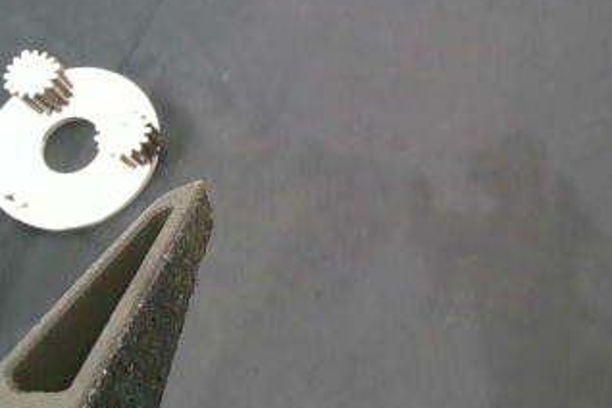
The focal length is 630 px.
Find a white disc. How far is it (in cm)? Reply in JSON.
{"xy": [49, 199], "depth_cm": 48.2}
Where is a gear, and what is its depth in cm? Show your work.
Pixel: (35, 77)
Endpoints: (12, 63), (67, 98)
Span in pixels = sqrt((67 - 12)**2 + (98 - 63)**2) = 65 px
Real span ~ 5.0 cm
Distance = focal length * real span / span in pixels = 630 * 5.0 / 65 = 48.5 cm
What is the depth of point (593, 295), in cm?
45.7
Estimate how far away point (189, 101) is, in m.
0.513
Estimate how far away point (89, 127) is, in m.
0.508
